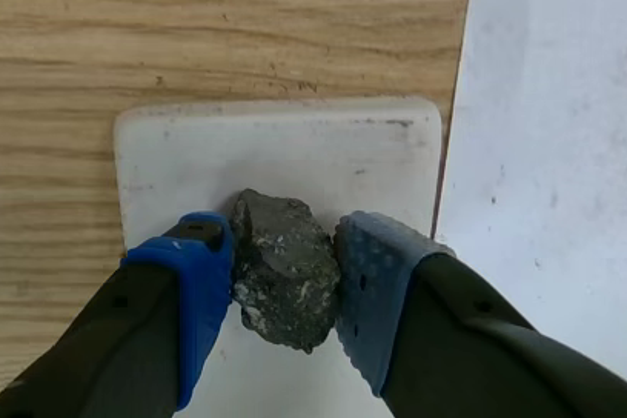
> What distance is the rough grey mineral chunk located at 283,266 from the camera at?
The depth is 12.8 cm.
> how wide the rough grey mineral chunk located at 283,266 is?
Approximately 2.3 cm.
